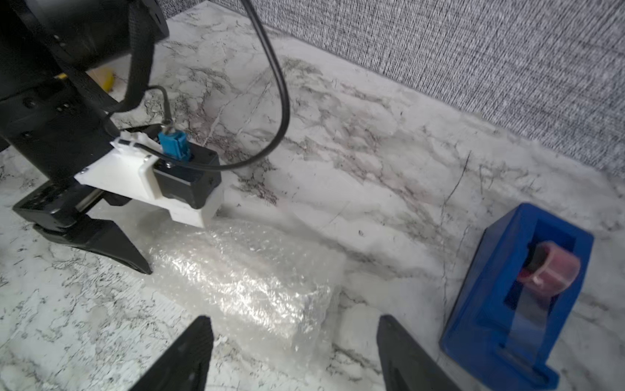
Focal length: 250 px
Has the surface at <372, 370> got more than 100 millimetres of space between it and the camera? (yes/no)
Yes.
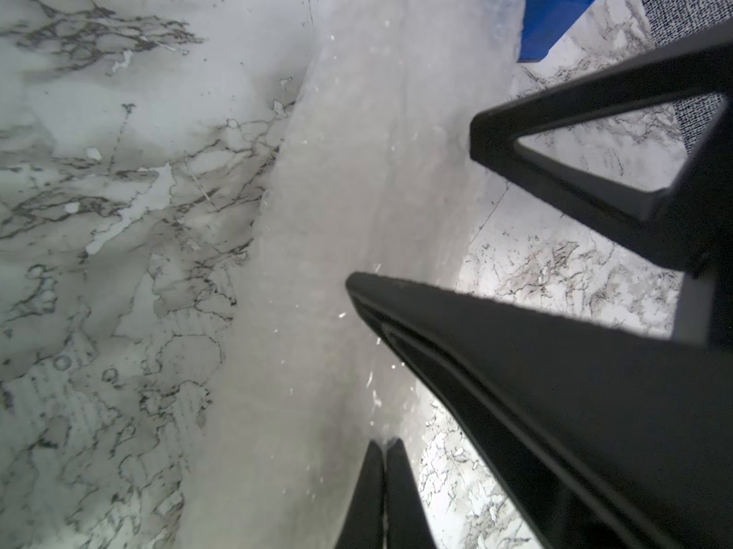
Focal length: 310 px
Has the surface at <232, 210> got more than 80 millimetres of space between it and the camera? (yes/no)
Yes.
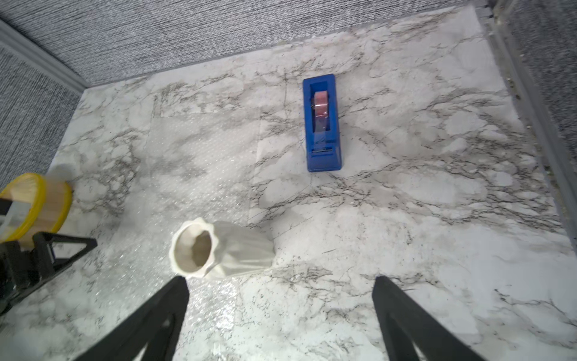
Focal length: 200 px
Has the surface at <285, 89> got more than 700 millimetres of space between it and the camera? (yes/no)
No.
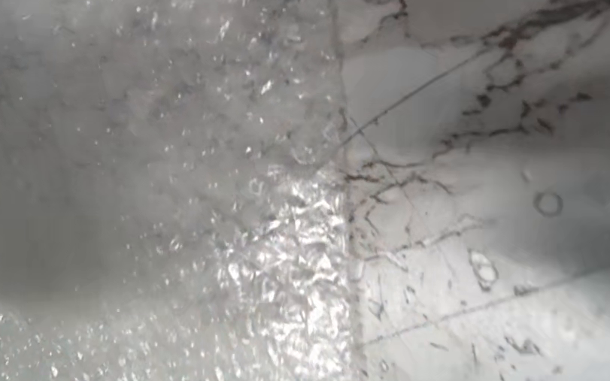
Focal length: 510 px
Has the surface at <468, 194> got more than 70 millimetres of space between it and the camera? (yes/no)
Yes.
